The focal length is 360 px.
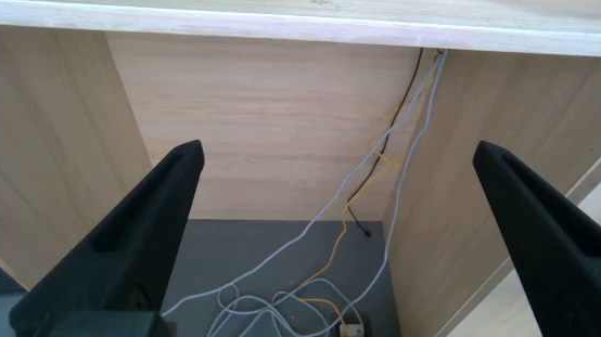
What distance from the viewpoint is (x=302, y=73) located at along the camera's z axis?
0.843 metres

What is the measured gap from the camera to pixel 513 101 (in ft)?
1.807

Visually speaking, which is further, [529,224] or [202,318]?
[202,318]

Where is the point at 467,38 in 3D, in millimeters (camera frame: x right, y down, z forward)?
(134, -105, 282)

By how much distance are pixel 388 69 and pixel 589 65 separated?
44.9cm

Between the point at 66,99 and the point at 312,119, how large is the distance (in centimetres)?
53.7

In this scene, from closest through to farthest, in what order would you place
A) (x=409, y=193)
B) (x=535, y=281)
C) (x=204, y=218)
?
(x=535, y=281), (x=409, y=193), (x=204, y=218)

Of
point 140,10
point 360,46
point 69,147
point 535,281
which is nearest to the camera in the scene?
point 535,281

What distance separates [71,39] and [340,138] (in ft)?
2.099

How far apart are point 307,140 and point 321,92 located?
163 millimetres

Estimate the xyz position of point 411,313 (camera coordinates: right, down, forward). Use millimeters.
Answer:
(305, 402, 978)

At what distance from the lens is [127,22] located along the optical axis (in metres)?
0.279

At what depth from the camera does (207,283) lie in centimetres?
111.0

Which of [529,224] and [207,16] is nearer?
[529,224]

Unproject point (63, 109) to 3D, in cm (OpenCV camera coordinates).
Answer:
(-43.3, -10.7, 66.5)

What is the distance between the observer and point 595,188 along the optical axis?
421mm

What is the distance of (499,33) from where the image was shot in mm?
278

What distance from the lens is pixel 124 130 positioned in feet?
2.892

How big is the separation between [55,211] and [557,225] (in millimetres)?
777

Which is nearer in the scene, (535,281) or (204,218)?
(535,281)

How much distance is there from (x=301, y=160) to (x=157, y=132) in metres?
0.400

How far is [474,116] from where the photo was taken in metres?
0.661

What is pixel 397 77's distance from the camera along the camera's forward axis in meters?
0.843
